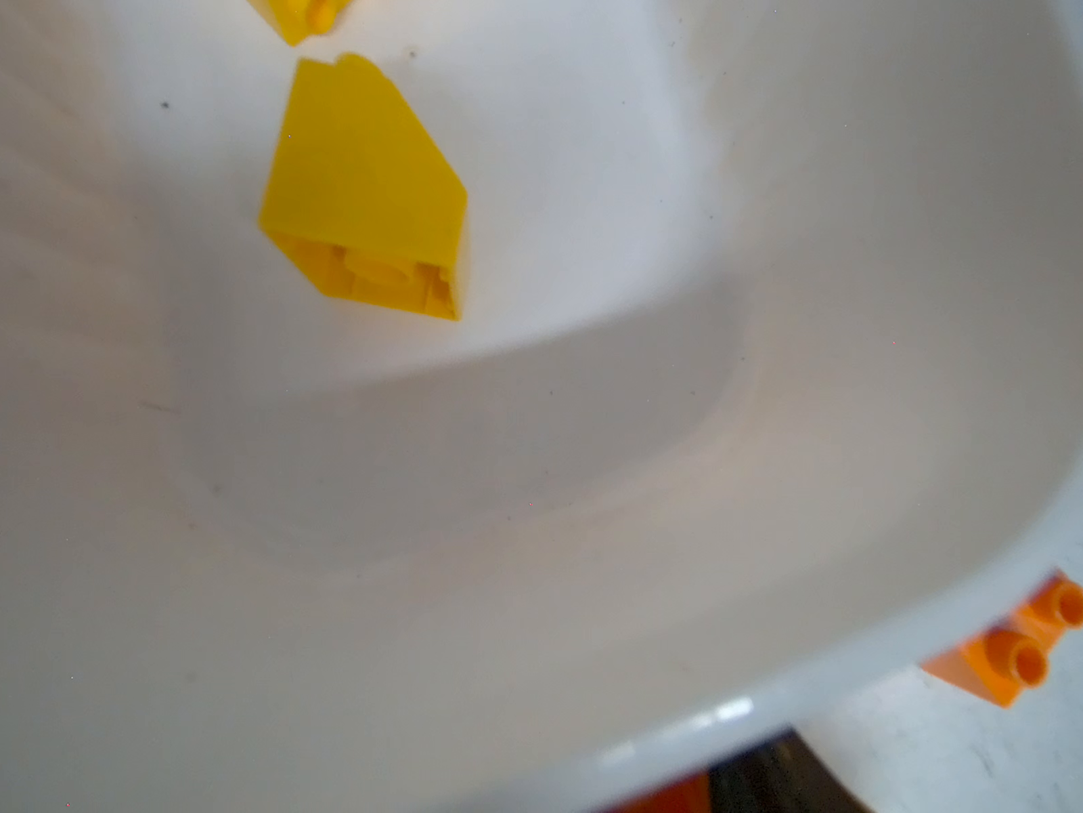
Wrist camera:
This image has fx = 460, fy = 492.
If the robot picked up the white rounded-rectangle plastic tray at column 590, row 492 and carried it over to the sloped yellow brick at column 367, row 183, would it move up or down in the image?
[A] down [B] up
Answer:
B
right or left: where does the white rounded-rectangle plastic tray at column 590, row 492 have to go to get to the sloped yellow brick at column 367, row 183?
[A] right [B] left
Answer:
B
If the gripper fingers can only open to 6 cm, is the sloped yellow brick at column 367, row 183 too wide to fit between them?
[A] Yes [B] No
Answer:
B
